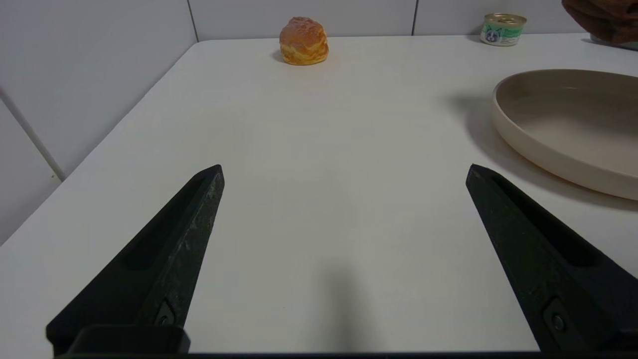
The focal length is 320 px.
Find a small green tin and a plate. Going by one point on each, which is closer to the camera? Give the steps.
Small green tin: pixel (504, 29), depth: about 55.3 cm
Plate: pixel (563, 130), depth: about 35.1 cm
Comparison: 35.1 < 55.3
Closer: plate
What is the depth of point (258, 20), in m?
0.618
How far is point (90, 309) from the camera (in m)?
0.069
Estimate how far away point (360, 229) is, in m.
0.262
